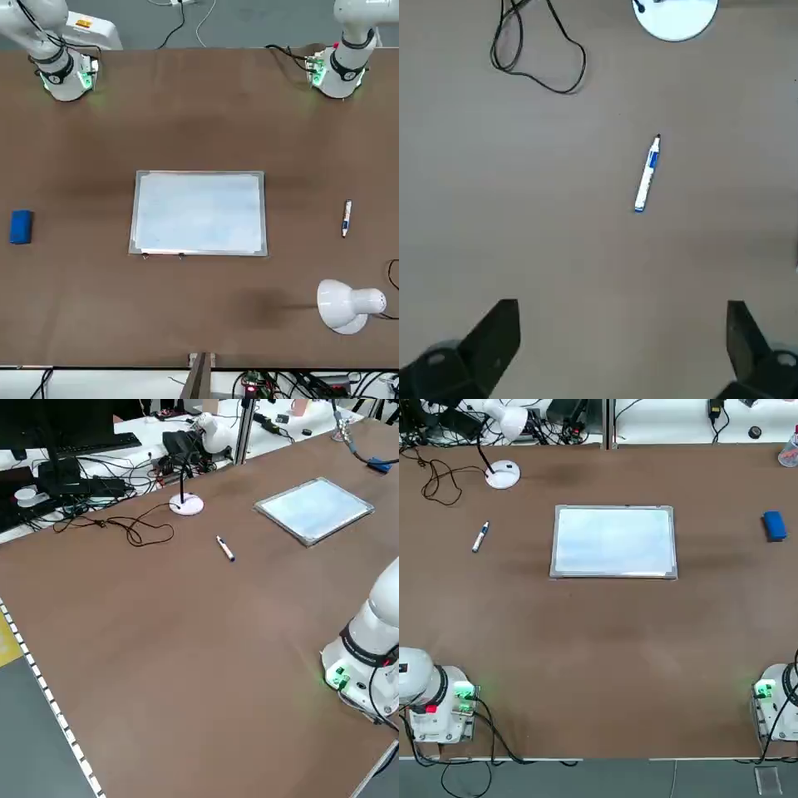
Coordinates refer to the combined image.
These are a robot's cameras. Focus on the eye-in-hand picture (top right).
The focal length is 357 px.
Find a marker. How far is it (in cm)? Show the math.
Pixel: (646, 174)
Edge pixels: (637, 213), (658, 135)
Span in the image = √((658 - 637)² + (213 - 135)²) = 81 px
Actual span ≈ 13.7 cm
Depth = focal length · actual span / span in the image = 357 · 13.7 / 81 = 60.4 cm
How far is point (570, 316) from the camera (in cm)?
64.2
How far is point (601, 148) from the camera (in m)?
0.611
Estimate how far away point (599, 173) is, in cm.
61.5
